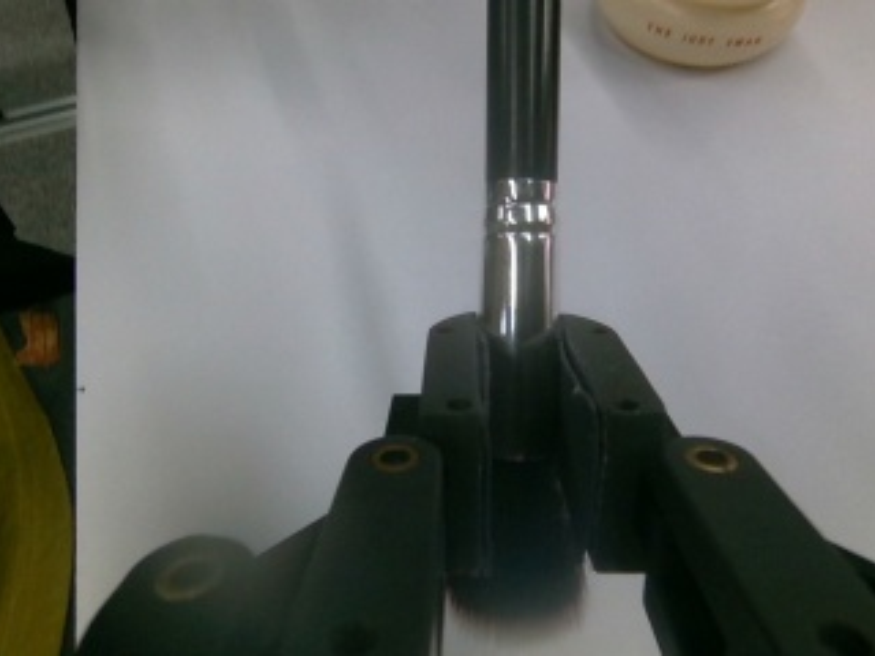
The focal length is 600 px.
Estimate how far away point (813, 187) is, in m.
0.255
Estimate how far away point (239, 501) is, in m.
0.196
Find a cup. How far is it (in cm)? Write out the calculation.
Location: (704, 28)
Edges: (616, 34), (788, 34)
Apparent size = 788 - 616 = 172 px
Real size ≈ 8.0 cm
Distance = focal length × real size / apparent size = 600 × 8.0 / 172 = 27.9 cm
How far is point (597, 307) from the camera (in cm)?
22.8
